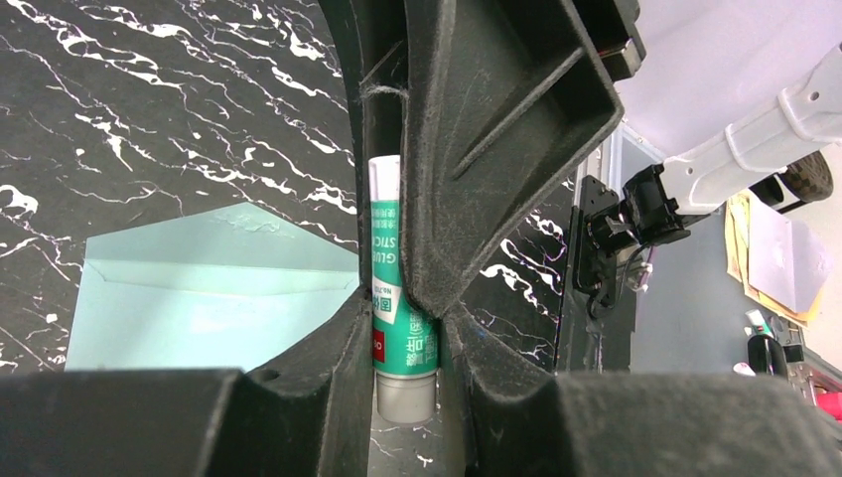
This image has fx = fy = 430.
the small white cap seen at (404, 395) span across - 16 mm.
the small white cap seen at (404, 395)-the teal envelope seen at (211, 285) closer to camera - The small white cap.
